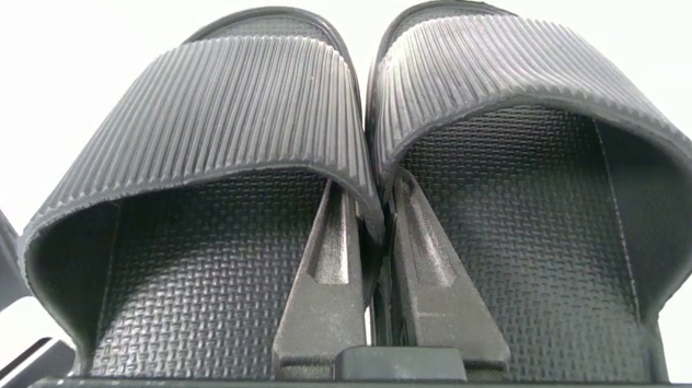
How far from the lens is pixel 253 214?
0.113 m

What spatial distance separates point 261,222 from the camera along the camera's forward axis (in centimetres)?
11.2

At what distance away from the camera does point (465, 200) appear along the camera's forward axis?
0.380ft

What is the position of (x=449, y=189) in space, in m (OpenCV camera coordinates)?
(0.034, -0.001, 0.117)

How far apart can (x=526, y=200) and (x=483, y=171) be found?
1.6 centimetres

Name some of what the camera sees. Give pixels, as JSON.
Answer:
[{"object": "black slippers", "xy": [249, 140]}]

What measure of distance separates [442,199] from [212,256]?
0.239 feet

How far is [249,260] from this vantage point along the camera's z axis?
105 millimetres

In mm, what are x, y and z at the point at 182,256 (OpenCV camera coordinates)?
(-47, 18, 103)

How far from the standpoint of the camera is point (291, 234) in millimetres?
110

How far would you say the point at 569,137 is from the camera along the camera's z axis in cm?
12.2

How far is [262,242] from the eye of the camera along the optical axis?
0.356ft

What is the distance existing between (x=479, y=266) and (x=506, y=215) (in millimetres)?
21

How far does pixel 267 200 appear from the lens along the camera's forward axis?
11.6 cm
